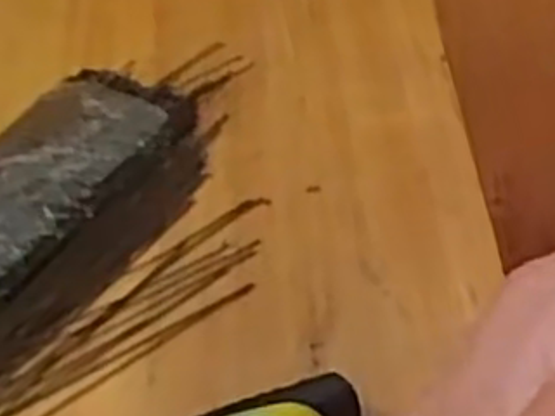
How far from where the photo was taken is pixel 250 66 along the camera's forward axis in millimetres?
360

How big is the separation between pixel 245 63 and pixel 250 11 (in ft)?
0.125

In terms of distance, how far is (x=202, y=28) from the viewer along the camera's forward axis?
396mm

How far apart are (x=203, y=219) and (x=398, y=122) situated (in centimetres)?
6.7

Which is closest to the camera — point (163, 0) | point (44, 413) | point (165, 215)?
point (44, 413)

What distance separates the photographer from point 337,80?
0.359 metres

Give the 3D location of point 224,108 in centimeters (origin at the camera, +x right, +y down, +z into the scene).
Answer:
(-1.6, -3.1, 34.9)

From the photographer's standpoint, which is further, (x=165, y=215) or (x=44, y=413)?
(x=165, y=215)

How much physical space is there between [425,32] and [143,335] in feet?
0.484

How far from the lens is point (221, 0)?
1.314 ft

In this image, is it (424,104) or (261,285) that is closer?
(261,285)

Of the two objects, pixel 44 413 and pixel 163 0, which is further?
pixel 163 0

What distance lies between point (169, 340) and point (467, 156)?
0.101m

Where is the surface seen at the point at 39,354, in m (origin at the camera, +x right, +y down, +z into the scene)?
(-0.057, 0.035, 0.287)

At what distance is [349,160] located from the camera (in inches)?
12.93

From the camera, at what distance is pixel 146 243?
312 mm

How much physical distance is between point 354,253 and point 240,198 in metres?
0.040

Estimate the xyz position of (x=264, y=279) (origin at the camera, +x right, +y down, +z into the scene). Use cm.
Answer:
(-0.3, 1.9, 29.8)

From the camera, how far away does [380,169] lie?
32.5 centimetres

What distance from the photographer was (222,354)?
0.931 ft

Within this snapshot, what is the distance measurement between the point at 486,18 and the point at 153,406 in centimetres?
26.6

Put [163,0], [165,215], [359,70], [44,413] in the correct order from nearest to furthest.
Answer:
[44,413] → [165,215] → [359,70] → [163,0]

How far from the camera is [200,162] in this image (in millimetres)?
334
